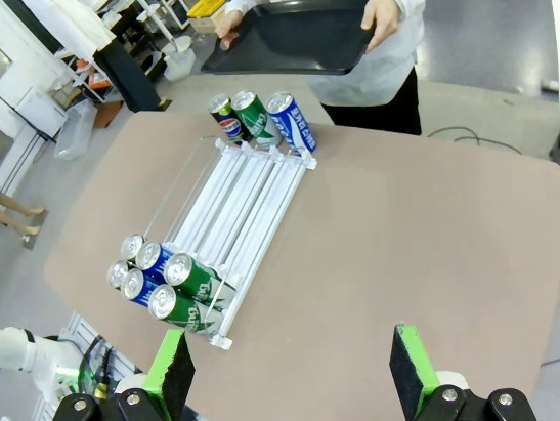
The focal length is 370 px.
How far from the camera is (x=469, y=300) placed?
0.47 metres

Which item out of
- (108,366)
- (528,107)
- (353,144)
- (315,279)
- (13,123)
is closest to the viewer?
(315,279)

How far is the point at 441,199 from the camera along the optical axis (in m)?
0.56

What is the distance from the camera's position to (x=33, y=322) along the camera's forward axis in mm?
2262

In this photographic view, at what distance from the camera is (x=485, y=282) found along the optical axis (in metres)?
0.47

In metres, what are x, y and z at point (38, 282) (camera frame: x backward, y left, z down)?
(-2.447, 1.892, 0.542)

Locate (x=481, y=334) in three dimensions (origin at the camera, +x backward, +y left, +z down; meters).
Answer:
(-0.441, -0.276, 0.170)

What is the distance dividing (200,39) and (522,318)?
3.37 metres

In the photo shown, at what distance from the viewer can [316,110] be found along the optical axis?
6.726 ft

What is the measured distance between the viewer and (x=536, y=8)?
1.76m

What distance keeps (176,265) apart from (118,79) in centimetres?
230.8

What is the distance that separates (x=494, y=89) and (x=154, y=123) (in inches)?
63.95

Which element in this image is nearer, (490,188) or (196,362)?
(490,188)

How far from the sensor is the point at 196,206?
2.537 ft

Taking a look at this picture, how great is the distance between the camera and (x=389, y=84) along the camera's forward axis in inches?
34.24

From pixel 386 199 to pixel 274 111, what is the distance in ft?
0.80

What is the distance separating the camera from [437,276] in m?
0.51

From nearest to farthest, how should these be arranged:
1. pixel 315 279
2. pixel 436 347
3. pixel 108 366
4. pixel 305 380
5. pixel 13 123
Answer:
pixel 436 347 < pixel 305 380 < pixel 315 279 < pixel 108 366 < pixel 13 123

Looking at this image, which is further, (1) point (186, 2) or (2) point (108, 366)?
(1) point (186, 2)

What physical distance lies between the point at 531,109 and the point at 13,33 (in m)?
4.57

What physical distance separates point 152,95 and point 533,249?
8.632 feet

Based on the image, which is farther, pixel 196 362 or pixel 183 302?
pixel 196 362

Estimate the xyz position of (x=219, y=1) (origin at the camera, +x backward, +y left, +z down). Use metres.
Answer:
(-2.889, 0.547, -1.826)
